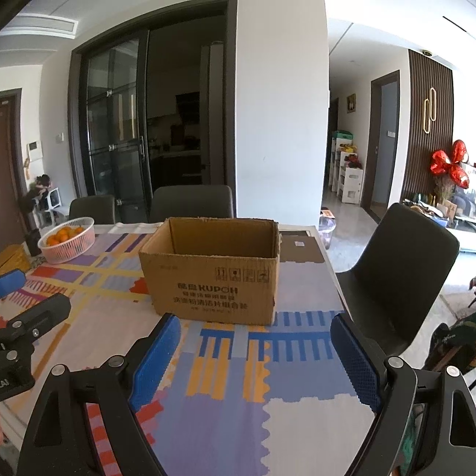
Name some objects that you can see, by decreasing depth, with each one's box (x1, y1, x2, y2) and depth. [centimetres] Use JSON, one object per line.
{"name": "white storage shelf", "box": [337, 165, 364, 204], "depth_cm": 326.4}
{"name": "trash bin", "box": [318, 215, 336, 249], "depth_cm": 204.6}
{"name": "dark gray chair", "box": [150, 185, 234, 223], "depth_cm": 90.3}
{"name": "dark gray chair", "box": [69, 195, 116, 224], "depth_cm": 86.8}
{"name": "flat brown cardboard", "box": [280, 234, 324, 263], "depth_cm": 65.5}
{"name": "dark gray chair", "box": [336, 203, 459, 355], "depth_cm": 62.6}
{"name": "pink plastic basket", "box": [38, 217, 96, 264], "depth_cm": 56.3}
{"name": "brown cardboard box", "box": [139, 218, 280, 325], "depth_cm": 33.7}

